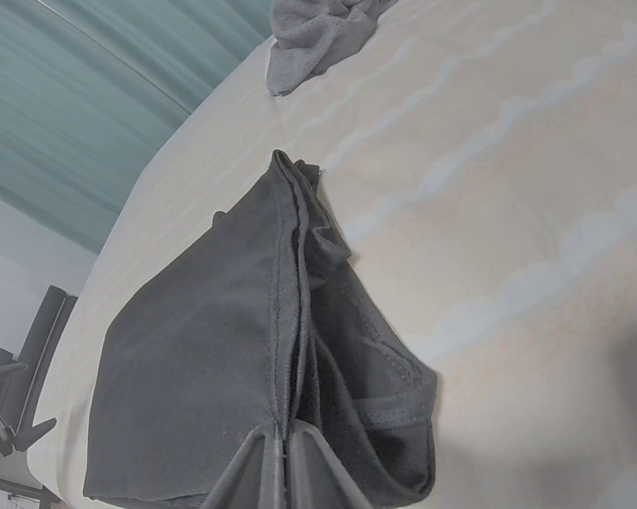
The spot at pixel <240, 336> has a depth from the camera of 0.141 m.
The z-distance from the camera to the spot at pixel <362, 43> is 0.305 m.
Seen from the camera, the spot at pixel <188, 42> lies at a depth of 1.219 m.
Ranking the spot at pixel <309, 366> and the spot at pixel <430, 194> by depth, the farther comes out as the spot at pixel <430, 194>.
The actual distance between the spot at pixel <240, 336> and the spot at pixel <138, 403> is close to 0.108 m.
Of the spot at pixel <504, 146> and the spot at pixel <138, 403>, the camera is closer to the spot at pixel <504, 146>.
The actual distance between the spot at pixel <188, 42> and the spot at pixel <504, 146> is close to 1.677 m.
